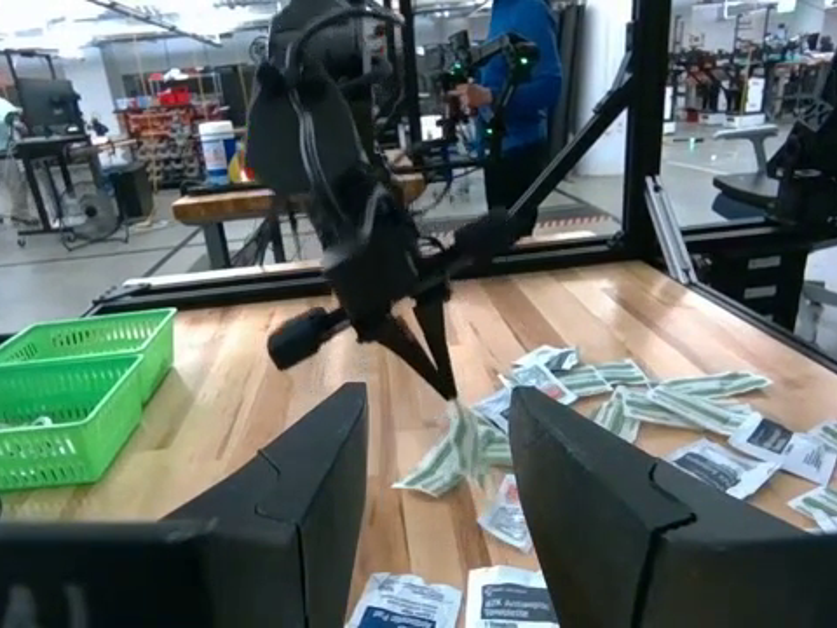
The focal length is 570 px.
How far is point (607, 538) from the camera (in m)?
0.07
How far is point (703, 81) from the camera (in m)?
4.28
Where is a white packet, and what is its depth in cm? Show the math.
Location: (400, 602)
Edge pixels: (360, 600), (461, 600)
Span in the image = 461 - 360 = 101 px
Actual span ≈ 5.3 cm
Distance = focal length · actual span / span in the image = 570 · 5.3 / 101 = 29.9 cm
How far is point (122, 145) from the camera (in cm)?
463.6
